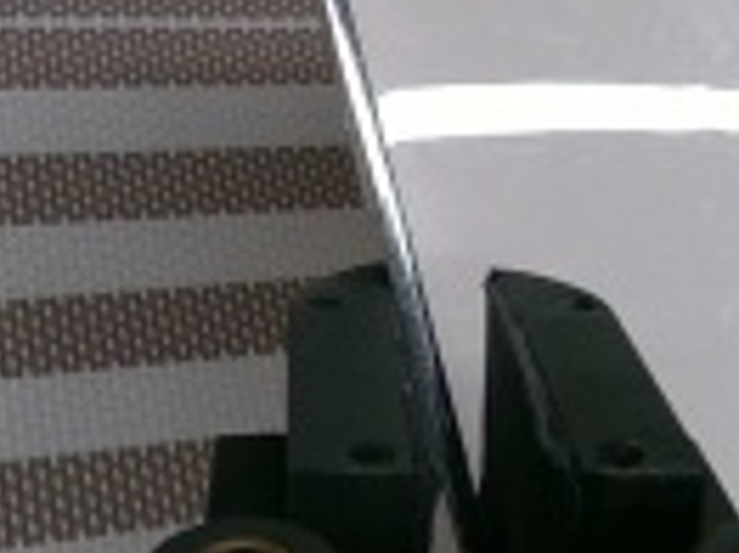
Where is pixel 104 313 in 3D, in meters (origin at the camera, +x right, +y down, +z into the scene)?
(-0.037, 0.005, 0.170)

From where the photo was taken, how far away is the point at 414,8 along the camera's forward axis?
11.6 cm

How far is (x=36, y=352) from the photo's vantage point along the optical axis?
16.4 centimetres

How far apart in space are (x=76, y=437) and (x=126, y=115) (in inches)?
2.03

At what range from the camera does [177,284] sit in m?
0.18

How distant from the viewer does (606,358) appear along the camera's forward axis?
8.2 centimetres

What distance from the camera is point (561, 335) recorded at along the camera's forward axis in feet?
0.28

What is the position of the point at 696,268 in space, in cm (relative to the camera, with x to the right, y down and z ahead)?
(3.1, -0.1, 11.8)

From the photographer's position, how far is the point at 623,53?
0.12 m

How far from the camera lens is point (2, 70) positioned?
0.18m

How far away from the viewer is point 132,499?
160mm

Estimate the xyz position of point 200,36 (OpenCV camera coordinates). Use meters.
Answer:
(-0.027, -0.038, 0.196)

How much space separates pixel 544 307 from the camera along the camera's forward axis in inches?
3.48
